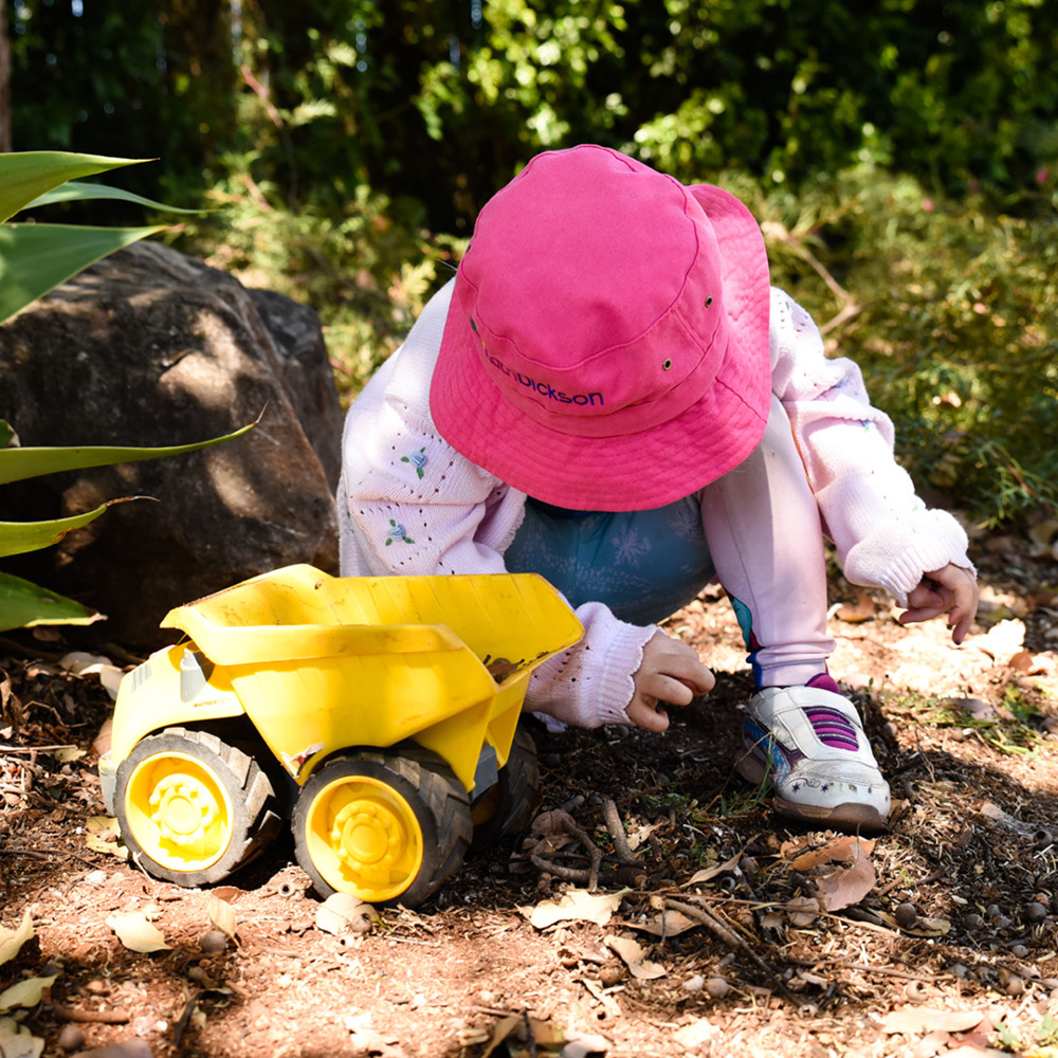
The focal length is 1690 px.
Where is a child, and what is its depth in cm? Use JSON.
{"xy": [651, 462], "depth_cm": 112.4}
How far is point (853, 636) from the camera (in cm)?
163.7
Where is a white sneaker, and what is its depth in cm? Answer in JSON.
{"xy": [814, 758], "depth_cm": 123.7}
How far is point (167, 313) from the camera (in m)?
1.508
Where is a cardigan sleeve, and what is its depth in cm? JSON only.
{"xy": [857, 463], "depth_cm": 126.9}
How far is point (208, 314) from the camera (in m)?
1.527
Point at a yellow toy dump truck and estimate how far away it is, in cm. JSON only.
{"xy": [336, 726], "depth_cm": 107.4}
